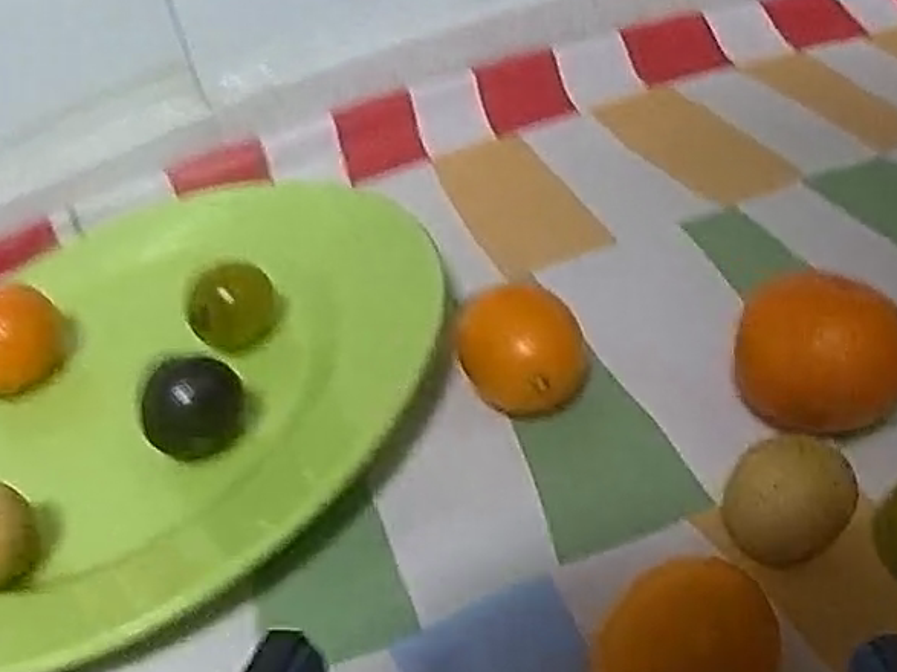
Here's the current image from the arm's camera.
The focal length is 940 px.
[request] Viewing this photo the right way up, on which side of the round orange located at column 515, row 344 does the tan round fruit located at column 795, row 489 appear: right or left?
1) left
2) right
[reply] 2) right
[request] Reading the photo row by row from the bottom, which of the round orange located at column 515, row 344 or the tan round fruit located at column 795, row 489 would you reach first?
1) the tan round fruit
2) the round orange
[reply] 1) the tan round fruit
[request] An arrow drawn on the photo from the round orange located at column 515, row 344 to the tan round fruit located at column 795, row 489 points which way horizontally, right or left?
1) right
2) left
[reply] 1) right
